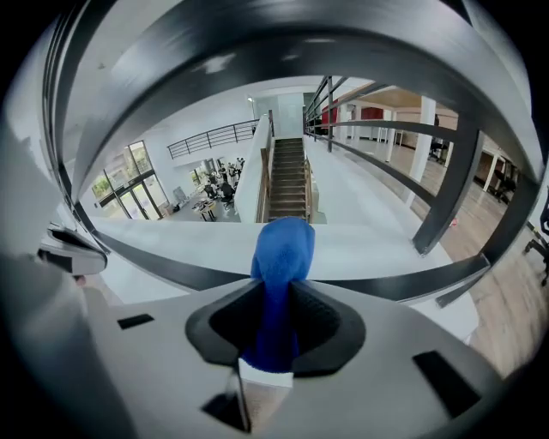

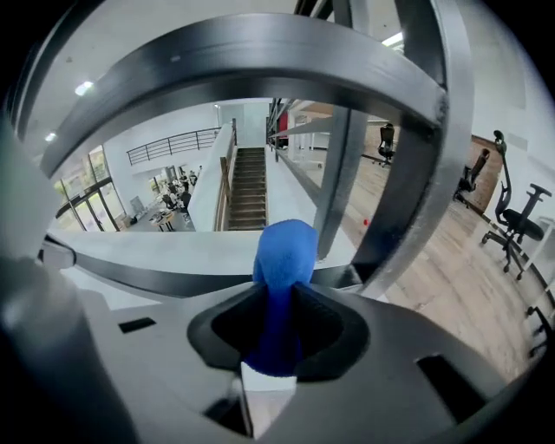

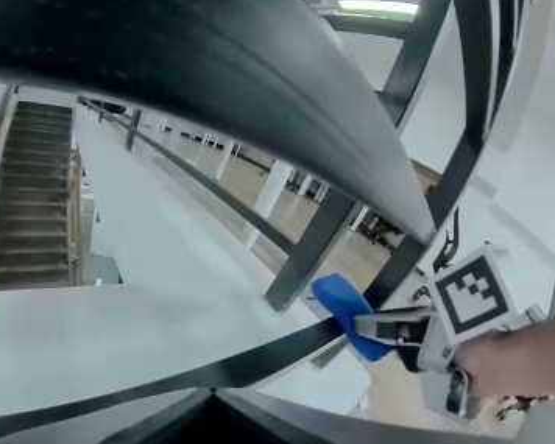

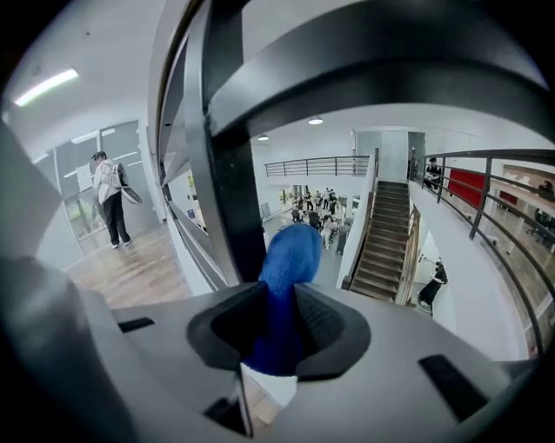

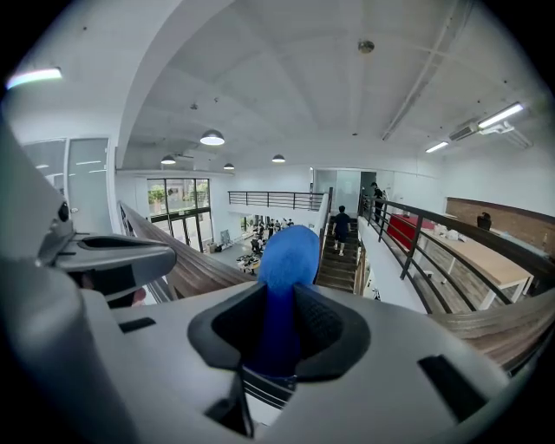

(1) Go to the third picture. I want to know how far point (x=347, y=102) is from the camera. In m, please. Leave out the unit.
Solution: 0.2
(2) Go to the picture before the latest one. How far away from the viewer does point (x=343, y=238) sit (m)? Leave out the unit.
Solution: 4.5
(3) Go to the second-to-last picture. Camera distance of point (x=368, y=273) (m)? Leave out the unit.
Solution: 3.0
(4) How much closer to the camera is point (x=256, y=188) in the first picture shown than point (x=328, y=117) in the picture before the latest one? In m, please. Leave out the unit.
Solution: 1.1
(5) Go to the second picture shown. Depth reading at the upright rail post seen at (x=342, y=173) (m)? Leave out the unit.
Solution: 0.2
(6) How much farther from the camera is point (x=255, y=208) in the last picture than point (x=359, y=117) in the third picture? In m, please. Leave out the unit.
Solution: 7.3
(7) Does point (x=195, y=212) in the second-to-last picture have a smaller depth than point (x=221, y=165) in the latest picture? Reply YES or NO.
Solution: YES
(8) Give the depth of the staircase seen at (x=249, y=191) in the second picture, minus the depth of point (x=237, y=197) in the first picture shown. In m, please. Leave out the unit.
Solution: 1.9
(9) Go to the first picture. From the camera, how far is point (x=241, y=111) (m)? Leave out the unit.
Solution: 4.9
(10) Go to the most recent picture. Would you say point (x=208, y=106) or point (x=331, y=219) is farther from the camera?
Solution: point (x=331, y=219)
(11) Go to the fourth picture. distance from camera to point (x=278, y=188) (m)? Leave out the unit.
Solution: 9.6
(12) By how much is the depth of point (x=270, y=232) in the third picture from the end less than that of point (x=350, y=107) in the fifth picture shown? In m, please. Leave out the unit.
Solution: 2.2
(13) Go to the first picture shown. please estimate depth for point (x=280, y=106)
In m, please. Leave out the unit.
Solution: 5.6
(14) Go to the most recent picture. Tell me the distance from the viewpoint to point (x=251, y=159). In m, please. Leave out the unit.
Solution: 6.7
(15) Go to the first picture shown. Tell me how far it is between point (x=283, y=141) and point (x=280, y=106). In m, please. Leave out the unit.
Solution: 2.7
